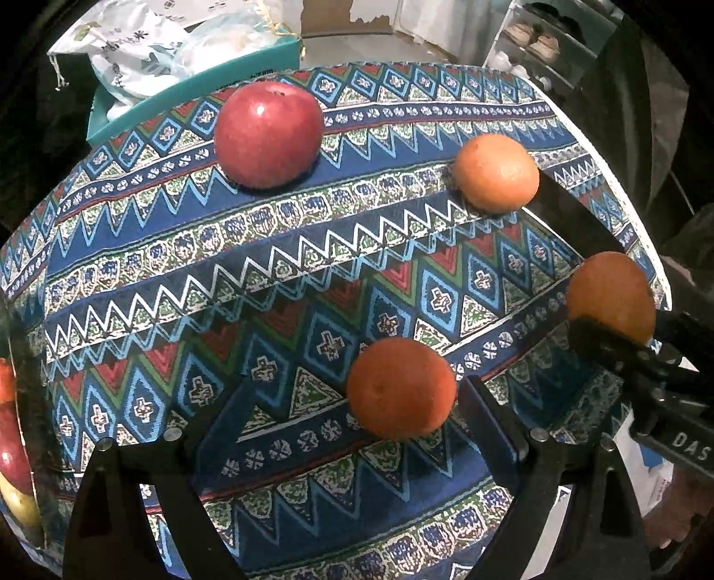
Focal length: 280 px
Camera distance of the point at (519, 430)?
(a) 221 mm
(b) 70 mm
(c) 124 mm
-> b
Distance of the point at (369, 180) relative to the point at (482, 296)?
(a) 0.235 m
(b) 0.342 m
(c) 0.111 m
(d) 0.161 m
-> c
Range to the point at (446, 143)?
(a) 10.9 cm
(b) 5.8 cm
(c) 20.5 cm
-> c
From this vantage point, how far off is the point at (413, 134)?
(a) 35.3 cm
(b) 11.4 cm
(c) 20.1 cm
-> c
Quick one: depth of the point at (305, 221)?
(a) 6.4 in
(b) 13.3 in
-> a
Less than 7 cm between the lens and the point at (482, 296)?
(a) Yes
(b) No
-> b
